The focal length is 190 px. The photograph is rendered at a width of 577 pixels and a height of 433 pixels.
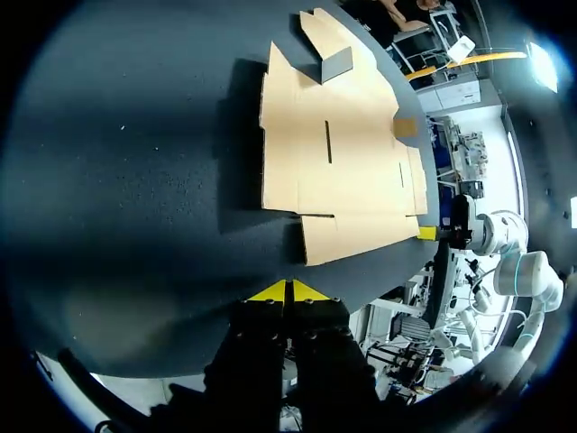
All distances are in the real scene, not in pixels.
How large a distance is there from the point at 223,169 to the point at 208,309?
8.6cm

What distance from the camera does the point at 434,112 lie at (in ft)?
9.755

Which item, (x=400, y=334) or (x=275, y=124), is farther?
(x=400, y=334)

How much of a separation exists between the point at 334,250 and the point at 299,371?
0.376 ft

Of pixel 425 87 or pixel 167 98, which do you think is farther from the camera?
pixel 425 87

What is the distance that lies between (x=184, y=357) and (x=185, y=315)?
34mm

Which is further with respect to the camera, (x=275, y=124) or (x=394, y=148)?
(x=394, y=148)

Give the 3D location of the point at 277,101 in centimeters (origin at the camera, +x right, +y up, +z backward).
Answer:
(-0.9, 7.8, -11.9)

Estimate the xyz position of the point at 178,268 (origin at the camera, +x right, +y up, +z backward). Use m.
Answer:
(-0.061, -0.031, -0.088)

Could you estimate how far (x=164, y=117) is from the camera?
0.084m

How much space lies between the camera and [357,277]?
0.187 m

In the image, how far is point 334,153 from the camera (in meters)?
0.169

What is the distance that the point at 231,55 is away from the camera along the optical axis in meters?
0.108

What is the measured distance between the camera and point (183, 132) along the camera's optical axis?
9.2 centimetres

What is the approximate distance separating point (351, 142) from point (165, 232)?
188 mm

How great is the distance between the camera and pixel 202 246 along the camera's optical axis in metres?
0.098

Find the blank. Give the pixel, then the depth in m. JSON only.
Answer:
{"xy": [338, 152], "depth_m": 0.172}

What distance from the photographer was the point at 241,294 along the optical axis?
11.0 cm
